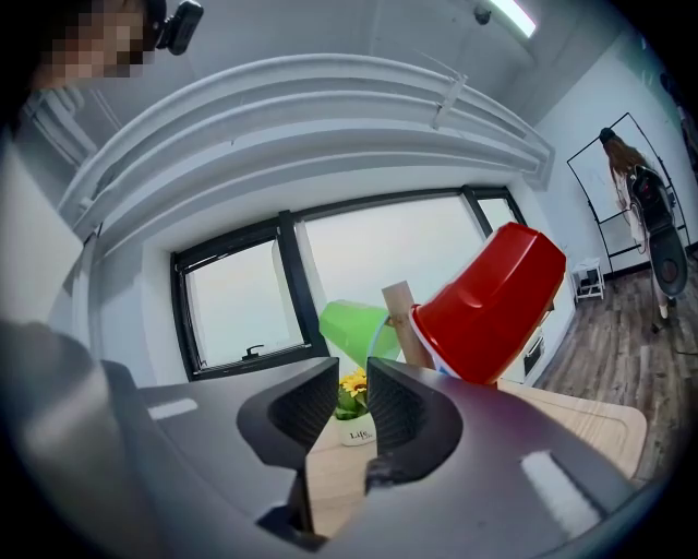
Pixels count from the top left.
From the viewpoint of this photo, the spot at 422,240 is 122 cm away.
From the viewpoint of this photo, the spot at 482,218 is 128 cm away.
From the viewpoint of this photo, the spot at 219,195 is 72 cm away.
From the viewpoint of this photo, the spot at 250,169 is 78 cm away.
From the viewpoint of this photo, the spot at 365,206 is 119 cm away.
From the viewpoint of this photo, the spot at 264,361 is 85 cm away.
